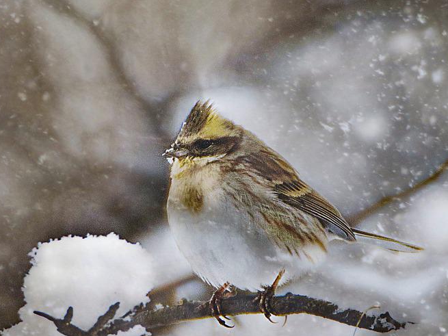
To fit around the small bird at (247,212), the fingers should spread 2.6 inches.
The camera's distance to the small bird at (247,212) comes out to 13.5 inches.
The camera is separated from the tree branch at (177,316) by 14.4 inches.
